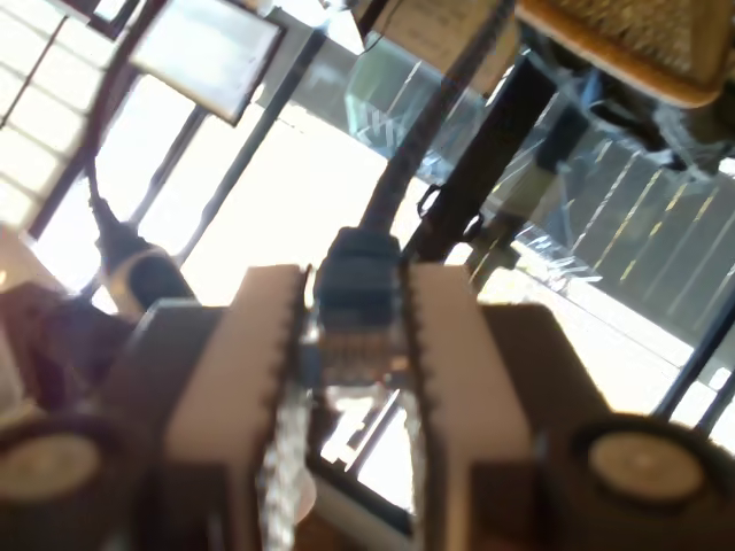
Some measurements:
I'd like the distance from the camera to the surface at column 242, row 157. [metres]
2.92
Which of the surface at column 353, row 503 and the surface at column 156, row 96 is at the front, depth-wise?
surface at column 353, row 503
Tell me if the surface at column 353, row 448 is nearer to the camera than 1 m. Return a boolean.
false
